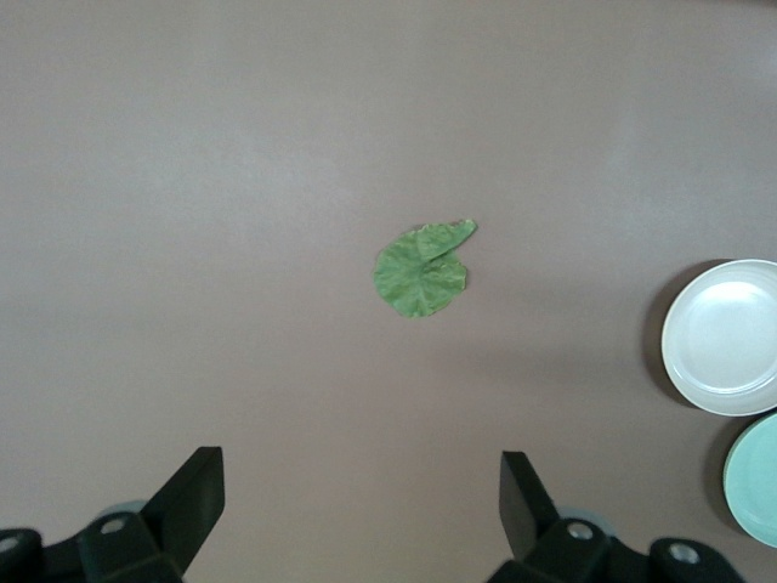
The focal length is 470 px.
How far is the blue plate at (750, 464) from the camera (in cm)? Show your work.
Actual size ≈ 14.2 cm
Edges: (750, 428), (750, 533)
Size in pixels = 533 - 428 = 105 px
Distance from the camera = focal length * actual size / size in pixels = 470 * 14.2 / 105 = 63.6 cm
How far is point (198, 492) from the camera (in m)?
0.132
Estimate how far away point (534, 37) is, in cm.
55.8
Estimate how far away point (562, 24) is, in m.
0.556
